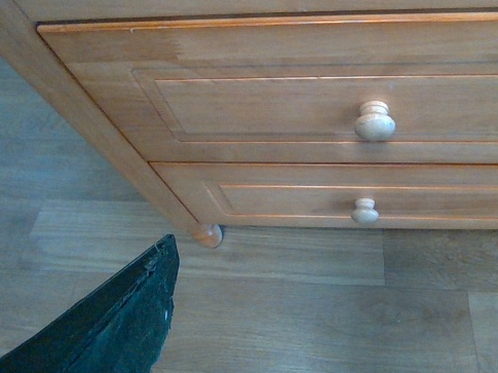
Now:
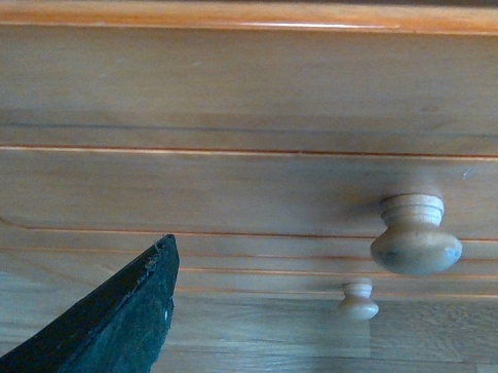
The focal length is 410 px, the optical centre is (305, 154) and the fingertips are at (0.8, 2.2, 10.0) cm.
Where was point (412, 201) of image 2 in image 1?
[371, 103]
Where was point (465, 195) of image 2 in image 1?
[395, 100]
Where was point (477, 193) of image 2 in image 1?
[401, 99]
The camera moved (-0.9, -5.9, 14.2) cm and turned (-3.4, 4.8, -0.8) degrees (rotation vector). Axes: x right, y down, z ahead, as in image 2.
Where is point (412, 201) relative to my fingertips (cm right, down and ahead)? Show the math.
In image 1: (371, 103)
Lens distortion: small
With the camera's turn undone = (371, 103) rotated by (3.4, -4.8, 0.8) degrees = (337, 79)
Disparity in y = 79 - 201 = -122 px
Pixels from centre = 79 - 154 = -75 px
Depth = (focal length · move down - pixels from centre · move ahead) / disparity = (410 · (-5.9) - (-75) · 14.2) / (-122) = (-2419 - (-1065)) / (-122) = -1354 / (-122) = 11.1 cm
Right of the camera = (x - centre x) · depth / focal length = (412 - 305) · 11.1 / 410 = 2.9 cm
Down from the camera = (y - centre y) · depth / focal length = (201 - 154) · 11.1 / 410 = 1.3 cm
Offset = (right, down, depth) - fingertips = (2.9, 1.3, 11.1) - (0.8, 2.2, 10.0) = (2.1, -0.9, 1.1) cm
Between the fingers? maybe
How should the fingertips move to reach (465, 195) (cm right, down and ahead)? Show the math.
In image 1: (395, 100)
Lens distortion: small
With the camera's turn undone = (395, 100) rotated by (3.4, -4.8, 0.8) degrees = (361, 77)
Disparity in y = 77 - 195 = -118 px
Pixels from centre = 77 - 154 = -77 px
Depth = (focal length · move down - pixels from centre · move ahead) / disparity = (410 · (-5.9) - (-77) · 14.2) / (-118) = (-2419 - (-1093.4)) / (-118) = -1325.6 / (-118) = 11.2 cm
Right of the camera = (x - centre x) · depth / focal length = (465 - 305) · 11.2 / 410 = 4.4 cm
Down from the camera = (y - centre y) · depth / focal length = (195 - 154) · 11.2 / 410 = 1.1 cm
Offset = (right, down, depth) - fingertips = (4.4, 1.1, 11.2) - (0.8, 2.2, 10.0) = (3.6, -1.1, 1.2) cm
Between the fingers? no
